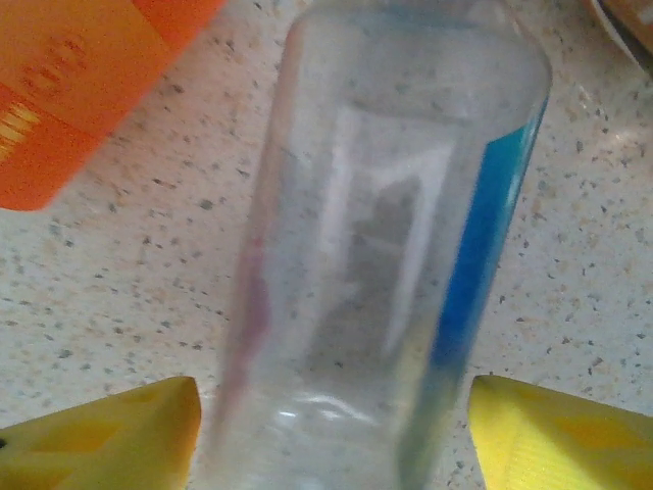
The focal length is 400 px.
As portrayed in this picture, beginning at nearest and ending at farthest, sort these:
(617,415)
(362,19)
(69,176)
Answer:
(617,415), (69,176), (362,19)

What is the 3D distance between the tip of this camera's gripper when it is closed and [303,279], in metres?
0.044

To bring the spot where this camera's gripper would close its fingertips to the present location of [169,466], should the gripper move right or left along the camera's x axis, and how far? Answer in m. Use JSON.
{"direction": "left", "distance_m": 0.032}

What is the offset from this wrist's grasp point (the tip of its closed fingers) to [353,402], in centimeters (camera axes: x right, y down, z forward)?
(0.7, 1.6, 3.8)

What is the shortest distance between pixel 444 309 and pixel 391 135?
57 mm

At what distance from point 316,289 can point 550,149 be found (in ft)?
0.275

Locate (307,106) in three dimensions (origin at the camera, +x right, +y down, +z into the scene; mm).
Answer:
(-6, -44, 122)

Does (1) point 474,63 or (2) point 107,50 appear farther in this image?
(1) point 474,63

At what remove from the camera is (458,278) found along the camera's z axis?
0.126 metres

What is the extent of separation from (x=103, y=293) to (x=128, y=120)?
56mm

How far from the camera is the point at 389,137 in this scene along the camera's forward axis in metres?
0.122

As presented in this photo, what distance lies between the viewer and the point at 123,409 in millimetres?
73

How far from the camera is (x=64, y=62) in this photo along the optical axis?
7.7cm

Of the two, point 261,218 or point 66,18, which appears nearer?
point 66,18

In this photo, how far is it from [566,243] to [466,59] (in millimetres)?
64

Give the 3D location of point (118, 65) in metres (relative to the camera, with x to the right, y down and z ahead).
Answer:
(-0.045, -0.040, 0.085)

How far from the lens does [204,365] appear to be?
13.2 cm

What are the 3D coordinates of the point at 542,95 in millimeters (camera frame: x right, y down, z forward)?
(65, -46, 120)

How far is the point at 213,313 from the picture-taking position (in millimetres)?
130

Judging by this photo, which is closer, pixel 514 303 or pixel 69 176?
pixel 69 176

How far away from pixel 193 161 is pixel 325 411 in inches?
3.60

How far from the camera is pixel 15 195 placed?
0.087 m

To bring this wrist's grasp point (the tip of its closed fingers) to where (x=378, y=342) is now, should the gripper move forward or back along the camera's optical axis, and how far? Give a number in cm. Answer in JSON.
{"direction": "forward", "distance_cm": 3.6}

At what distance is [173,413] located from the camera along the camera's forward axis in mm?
79

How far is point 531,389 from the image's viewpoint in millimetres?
81

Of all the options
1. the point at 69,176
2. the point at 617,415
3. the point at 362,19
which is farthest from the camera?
the point at 362,19

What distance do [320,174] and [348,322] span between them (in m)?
0.048
